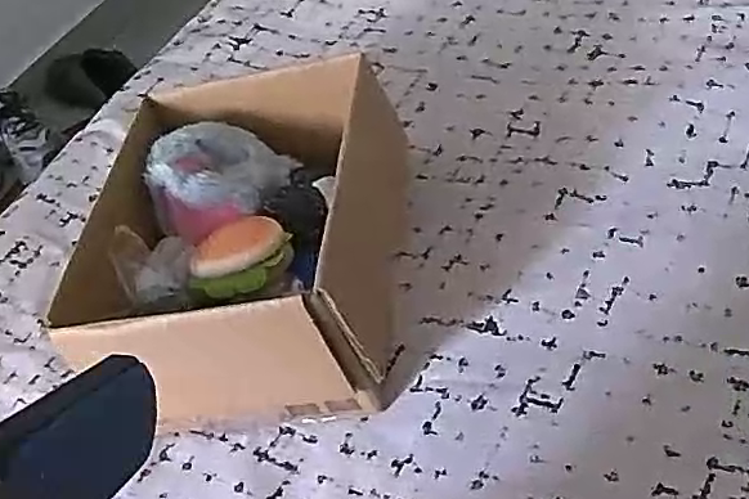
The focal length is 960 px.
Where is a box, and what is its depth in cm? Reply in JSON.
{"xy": [299, 355], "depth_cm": 44.7}
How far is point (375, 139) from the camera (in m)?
0.559
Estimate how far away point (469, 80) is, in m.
0.698
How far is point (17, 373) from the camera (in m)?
0.560
